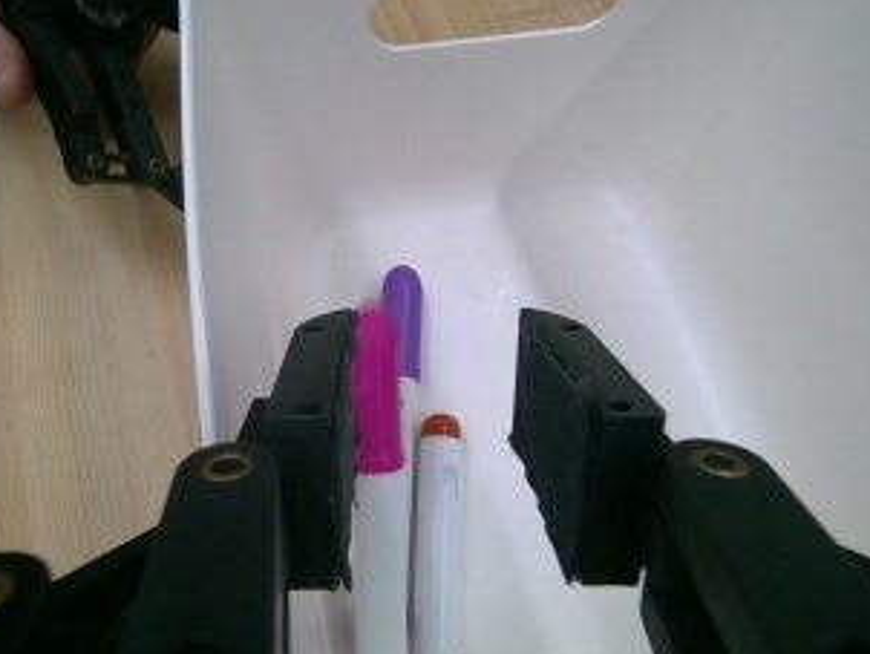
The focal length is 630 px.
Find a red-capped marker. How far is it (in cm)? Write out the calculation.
Location: (439, 520)
Opposite edges: (412, 536), (464, 538)
Apparent size = sqrt((464 - 412)^2 + (538 - 536)^2) = 52 px
Real size ≈ 1.8 cm
Depth = focal length * real size / apparent size = 630 * 1.8 / 52 = 21.8 cm
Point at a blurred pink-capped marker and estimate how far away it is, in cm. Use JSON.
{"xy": [378, 404], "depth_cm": 21.6}
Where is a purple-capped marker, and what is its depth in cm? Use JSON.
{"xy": [401, 318], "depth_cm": 24.2}
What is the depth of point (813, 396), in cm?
21.2
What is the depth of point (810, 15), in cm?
18.1
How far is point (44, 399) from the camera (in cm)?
24.2
